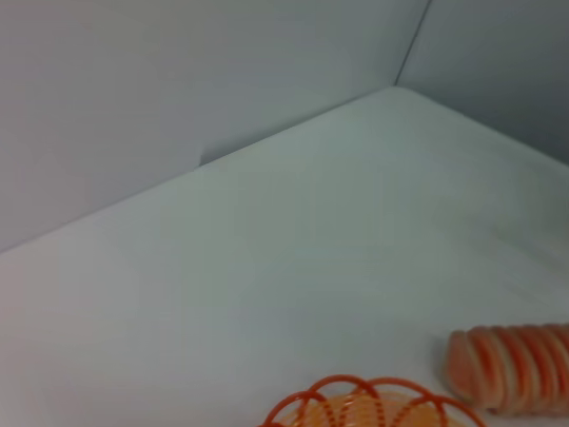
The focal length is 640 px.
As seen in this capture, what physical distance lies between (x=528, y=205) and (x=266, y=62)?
296 millimetres

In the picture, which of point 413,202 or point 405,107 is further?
point 405,107

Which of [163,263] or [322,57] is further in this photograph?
[322,57]

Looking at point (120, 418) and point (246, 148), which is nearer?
point (120, 418)

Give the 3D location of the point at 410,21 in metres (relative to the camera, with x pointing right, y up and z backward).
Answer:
(0.144, 0.219, -0.741)

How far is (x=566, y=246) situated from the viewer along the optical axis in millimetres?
580

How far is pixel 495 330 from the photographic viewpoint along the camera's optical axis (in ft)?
1.299

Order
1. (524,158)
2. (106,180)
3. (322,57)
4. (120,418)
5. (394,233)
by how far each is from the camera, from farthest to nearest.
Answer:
(524,158)
(322,57)
(394,233)
(106,180)
(120,418)

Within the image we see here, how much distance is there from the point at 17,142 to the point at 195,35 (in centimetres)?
14.1

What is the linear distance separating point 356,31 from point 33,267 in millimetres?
393

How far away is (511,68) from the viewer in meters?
0.756

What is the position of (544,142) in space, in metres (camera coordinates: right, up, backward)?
(0.312, 0.085, -0.777)

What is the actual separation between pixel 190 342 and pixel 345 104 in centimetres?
41.3

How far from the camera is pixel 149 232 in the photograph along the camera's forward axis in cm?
44.7

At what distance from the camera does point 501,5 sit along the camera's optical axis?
73.3 centimetres

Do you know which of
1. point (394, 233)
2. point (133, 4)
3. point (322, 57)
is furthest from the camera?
point (322, 57)

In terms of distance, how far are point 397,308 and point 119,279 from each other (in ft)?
0.622

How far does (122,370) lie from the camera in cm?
34.6

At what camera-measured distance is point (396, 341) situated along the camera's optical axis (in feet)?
1.378

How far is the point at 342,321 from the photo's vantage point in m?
0.423

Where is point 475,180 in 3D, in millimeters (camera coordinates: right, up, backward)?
(191, 33, -645)

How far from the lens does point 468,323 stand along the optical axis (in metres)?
0.454

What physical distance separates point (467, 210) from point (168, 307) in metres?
0.316
